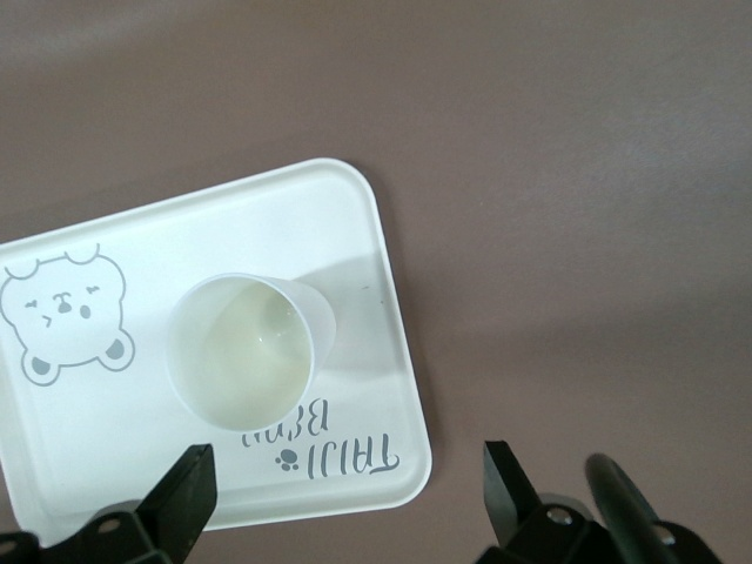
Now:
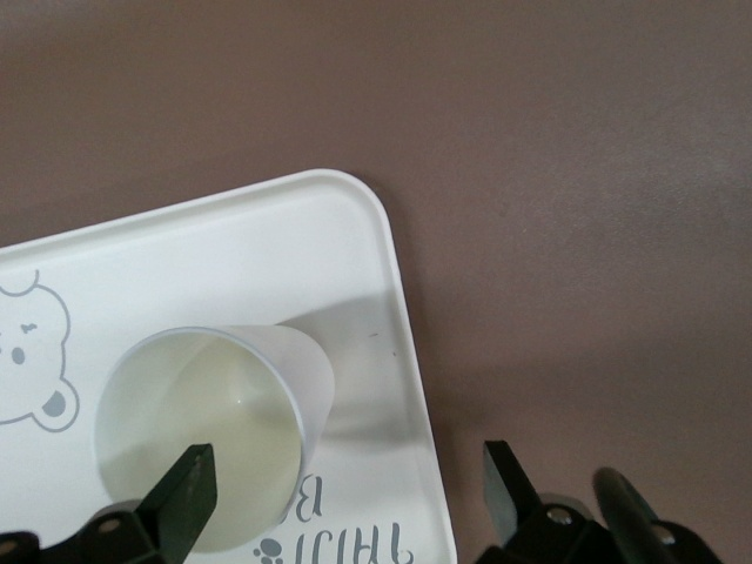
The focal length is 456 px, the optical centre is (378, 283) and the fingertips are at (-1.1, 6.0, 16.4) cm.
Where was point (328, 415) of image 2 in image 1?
[330, 349]
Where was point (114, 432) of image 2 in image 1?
[177, 356]
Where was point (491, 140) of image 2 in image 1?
[455, 132]
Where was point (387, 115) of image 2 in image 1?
[373, 114]
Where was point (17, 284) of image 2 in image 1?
[82, 255]
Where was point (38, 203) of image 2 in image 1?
[96, 190]
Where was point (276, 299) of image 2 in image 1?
[288, 260]
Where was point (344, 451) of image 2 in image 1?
[343, 378]
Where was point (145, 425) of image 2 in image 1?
[197, 351]
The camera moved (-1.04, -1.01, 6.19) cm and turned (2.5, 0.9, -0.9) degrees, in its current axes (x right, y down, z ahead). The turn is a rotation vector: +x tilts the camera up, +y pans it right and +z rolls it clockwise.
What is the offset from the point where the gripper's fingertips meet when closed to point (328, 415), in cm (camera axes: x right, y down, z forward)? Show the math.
In image 1: (330, 349)
Lens distortion: small
With the camera's turn undone = (330, 349) rotated by (-2.5, -0.9, 0.9) degrees = (321, 369)
Parallax in y = 369 - 415 = -46 px
Pixels from centre = 369 - 283 = 86 px
Depth = (focal length * move down - pixels from centre * move ahead) / parallax = (456 * (-1.01) - 86 * 6.19) / (-46) = (-460.56 - 532.34) / (-46) = -992.9 / (-46) = 21.6 cm
Right of the camera = (x - centre x) * depth / focal length = (328 - 378) * 21.6 / 456 = -2.4 cm
Down from the camera = (y - centre y) * depth / focal length = (415 - 283) * 21.6 / 456 = 6.3 cm
From the fingertips = (right, down, depth) - fingertips = (-2.4, 6.3, 21.6) - (-1.1, 6.0, 16.4) = (-1.3, 0.3, 5.2) cm
Between the fingers? no
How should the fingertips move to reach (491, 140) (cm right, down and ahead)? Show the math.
In image 1: (455, 132)
Lens distortion: small
With the camera's turn undone = (455, 132) rotated by (-2.5, -0.9, 0.9) degrees = (449, 155)
Parallax in x = 449 - 491 = -42 px
Pixels from centre = 449 - 378 = 71 px
Depth = (focal length * move right - pixels from centre * move ahead) / parallax = (456 * (-1.04) - 71 * 6.19) / (-42) = (-474.24 - 439.49) / (-42) = -913.73 / (-42) = 21.8 cm
Right of the camera = (x - centre x) * depth / focal length = (491 - 378) * 21.8 / 456 = 5.4 cm
Down from the camera = (y - centre y) * depth / focal length = (140 - 283) * 21.8 / 456 = -6.8 cm
From the fingertips = (right, down, depth) - fingertips = (5.4, -6.8, 21.8) - (-1.1, 6.0, 16.4) = (6.5, -12.8, 5.4) cm
Between the fingers? no
